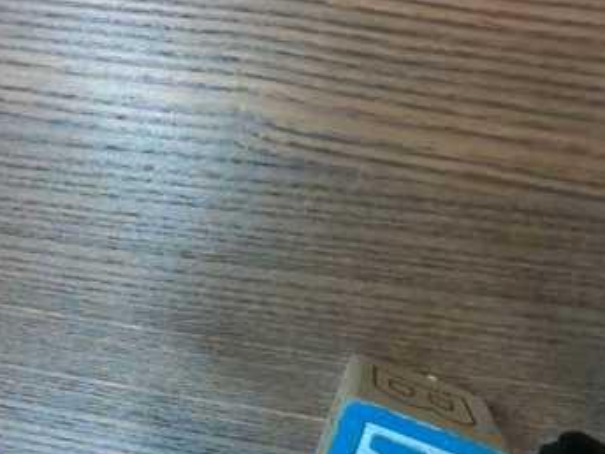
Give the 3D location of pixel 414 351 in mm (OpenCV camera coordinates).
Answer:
(24, 26, 121)

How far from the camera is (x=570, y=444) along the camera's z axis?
0.295ft

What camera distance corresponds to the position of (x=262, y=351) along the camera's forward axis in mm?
125

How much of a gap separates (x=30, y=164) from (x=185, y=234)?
41 millimetres

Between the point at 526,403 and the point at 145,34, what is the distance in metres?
0.114

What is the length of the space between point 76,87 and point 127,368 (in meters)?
0.065

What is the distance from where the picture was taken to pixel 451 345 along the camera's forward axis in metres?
0.120

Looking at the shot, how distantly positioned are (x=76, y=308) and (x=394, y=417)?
0.260 ft

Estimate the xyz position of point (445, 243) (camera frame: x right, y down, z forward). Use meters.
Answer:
(0.029, 0.004, 0.120)

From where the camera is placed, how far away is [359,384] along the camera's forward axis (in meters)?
0.100

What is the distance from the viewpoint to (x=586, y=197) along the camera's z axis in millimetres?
116

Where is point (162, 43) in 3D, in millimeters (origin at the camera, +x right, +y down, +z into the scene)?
(-31, -40, 126)

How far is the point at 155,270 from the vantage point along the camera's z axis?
0.128m

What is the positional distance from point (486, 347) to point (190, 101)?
8.2 centimetres

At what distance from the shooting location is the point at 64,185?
0.426 ft

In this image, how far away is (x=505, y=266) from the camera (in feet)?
0.388

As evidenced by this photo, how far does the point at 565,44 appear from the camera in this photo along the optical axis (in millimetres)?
116

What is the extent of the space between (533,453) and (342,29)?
97 mm
